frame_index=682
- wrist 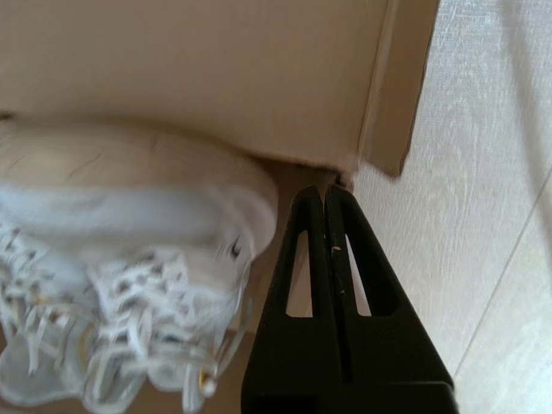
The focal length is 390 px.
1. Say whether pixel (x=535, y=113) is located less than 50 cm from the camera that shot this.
yes
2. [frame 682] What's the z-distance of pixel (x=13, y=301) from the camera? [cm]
28.0 cm
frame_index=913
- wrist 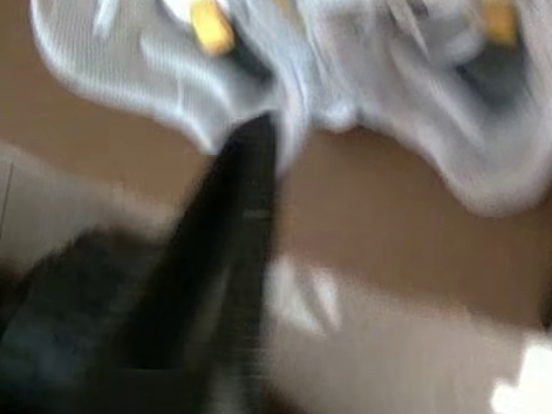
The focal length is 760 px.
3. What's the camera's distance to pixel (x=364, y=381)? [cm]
54.9 cm
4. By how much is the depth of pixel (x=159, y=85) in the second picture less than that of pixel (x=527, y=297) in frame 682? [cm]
8.8 cm
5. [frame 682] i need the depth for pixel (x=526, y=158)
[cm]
28.1 cm
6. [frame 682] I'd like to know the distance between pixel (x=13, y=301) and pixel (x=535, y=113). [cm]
38.6 cm
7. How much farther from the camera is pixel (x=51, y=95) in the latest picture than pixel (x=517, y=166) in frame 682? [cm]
5.8 cm
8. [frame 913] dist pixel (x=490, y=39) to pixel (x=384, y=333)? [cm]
29.5 cm
